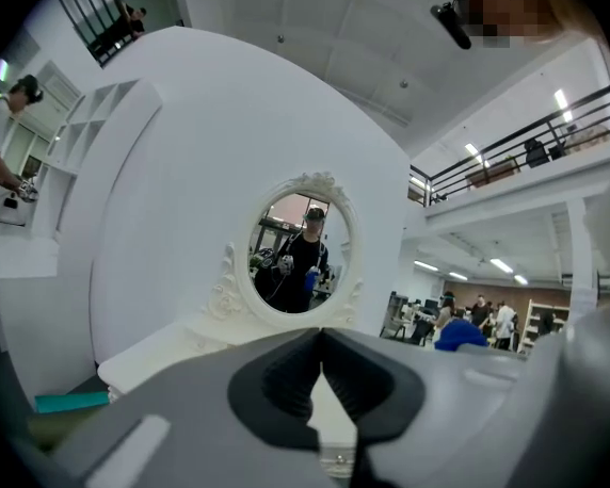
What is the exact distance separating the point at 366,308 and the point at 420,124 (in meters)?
4.96

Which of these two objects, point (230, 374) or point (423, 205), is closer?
point (230, 374)

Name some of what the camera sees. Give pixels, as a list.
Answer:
- mirror (295, 254)

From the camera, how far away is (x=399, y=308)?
3.06 metres

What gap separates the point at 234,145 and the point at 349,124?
0.67 meters

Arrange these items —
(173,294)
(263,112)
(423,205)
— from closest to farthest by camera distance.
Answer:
(173,294), (263,112), (423,205)

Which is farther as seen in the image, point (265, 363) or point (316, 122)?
point (316, 122)

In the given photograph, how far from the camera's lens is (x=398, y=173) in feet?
2.79

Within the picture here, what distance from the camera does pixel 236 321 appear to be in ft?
2.02

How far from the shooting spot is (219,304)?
2.018 ft

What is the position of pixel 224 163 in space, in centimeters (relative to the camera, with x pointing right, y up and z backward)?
(-38.5, 38.3, -68.6)

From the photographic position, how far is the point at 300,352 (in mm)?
83

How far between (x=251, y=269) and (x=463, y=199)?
3043 mm

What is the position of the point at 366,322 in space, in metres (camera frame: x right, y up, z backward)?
(0.299, -0.387, -0.707)

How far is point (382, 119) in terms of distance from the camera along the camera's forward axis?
11.534ft

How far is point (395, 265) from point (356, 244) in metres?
0.28

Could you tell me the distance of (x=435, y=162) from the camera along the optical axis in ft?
11.21

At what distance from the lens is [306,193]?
750mm
